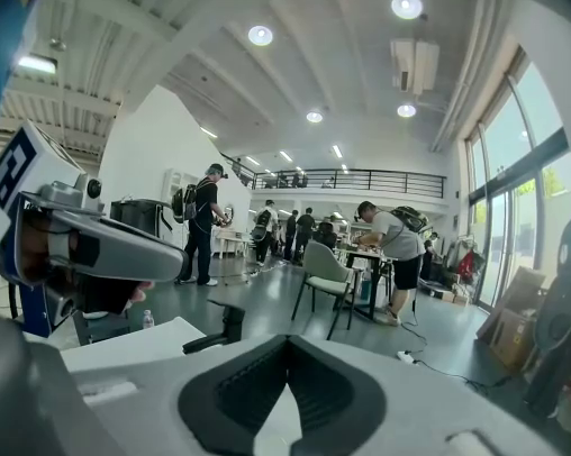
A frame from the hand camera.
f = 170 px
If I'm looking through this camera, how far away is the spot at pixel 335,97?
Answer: 482cm
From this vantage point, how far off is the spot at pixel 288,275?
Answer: 344cm
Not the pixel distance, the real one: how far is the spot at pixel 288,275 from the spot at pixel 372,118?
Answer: 621cm
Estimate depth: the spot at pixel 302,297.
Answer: 225cm
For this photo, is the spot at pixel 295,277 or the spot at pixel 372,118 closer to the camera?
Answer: The spot at pixel 295,277
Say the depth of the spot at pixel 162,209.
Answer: 215cm
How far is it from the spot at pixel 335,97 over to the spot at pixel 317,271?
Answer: 601cm
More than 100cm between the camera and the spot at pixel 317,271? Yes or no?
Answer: Yes
